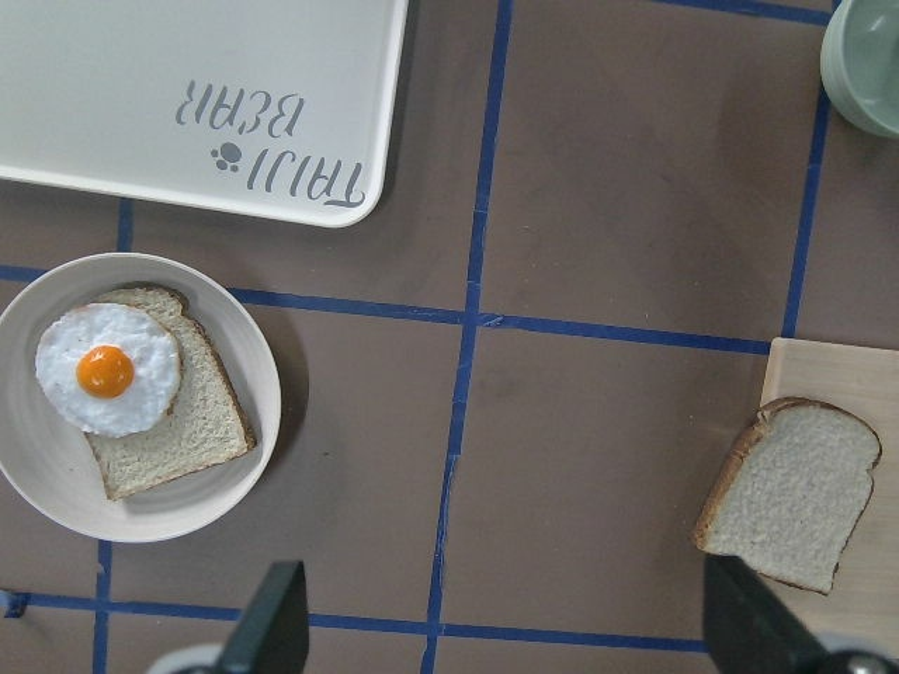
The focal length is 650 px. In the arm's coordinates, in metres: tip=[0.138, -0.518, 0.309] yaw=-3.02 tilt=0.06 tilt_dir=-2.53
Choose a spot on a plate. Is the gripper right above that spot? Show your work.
Plate: at (48, 462)
Spot straight below the gripper: (447, 389)
Error right in the picture ~ -0.281 m
Error up in the picture ~ -0.043 m
Picture right, in the arm's axes = (cos(yaw), sin(yaw)) = (cos(-3.02), sin(-3.02)) = (-0.993, -0.121)
Picture up, in the arm's axes = (-sin(yaw), cos(yaw)) = (0.121, -0.993)
Move = error right * picture right + error up * picture up = -0.281 * (-0.993, -0.121) + (-0.043) * (0.121, -0.993) = (0.274, 0.077) m
New position = tip + move = (0.138, -0.518) + (0.274, 0.077) = (0.412, -0.441) m
Distance to move = sqrt(0.274**2 + 0.077**2) = 0.285 m
Lined up (within 0.02 m)? 0.285 >= 0.02, so no
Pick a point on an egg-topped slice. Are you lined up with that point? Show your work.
Egg-topped slice: at (107, 364)
Spot straight below the gripper: (447, 389)
Error right in the picture ~ -0.225 m
Error up in the picture ~ 0.028 m
Picture right, in the arm's axes = (cos(yaw), sin(yaw)) = (cos(-3.02), sin(-3.02)) = (-0.993, -0.121)
Picture up, in the arm's axes = (-sin(yaw), cos(yaw)) = (0.121, -0.993)
Move = error right * picture right + error up * picture up = -0.225 * (-0.993, -0.121) + 0.028 * (0.121, -0.993) = (0.227, -0.001) m
New position = tip + move = (0.138, -0.518) + (0.227, -0.001) = (0.365, -0.519) m
Distance to move = sqrt(0.227**2 + (-0.001)**2) = 0.227 m
Lined up (within 0.02 m)? 0.227 >= 0.02, so no
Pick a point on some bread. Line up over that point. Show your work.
Bread: at (794, 487)
Spot straight below the gripper: (447, 389)
Error right in the picture ~ 0.251 m
Error up in the picture ~ -0.076 m
Picture right, in the arm's axes = (cos(yaw), sin(yaw)) = (cos(-3.02), sin(-3.02)) = (-0.993, -0.121)
Picture up, in the arm's axes = (-sin(yaw), cos(yaw)) = (0.121, -0.993)
Move = error right * picture right + error up * picture up = 0.251 * (-0.993, -0.121) + (-0.076) * (0.121, -0.993) = (-0.258, 0.045) m
New position = tip + move = (0.138, -0.518) + (-0.258, 0.045) = (-0.120, -0.473) m
Distance to move = sqrt((-0.258)**2 + 0.045**2) = 0.262 m
Already lined up (within 0.02 m)? 0.262 >= 0.02, so no
